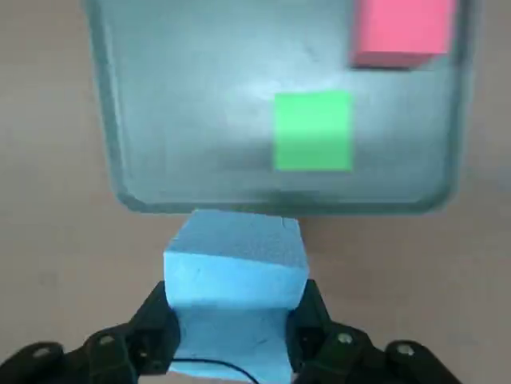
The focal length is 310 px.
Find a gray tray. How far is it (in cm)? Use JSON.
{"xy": [192, 104], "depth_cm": 31.8}
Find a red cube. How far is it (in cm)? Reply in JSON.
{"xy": [399, 32], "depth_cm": 22.3}
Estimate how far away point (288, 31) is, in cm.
28.9
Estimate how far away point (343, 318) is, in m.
0.35
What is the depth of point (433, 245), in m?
0.32
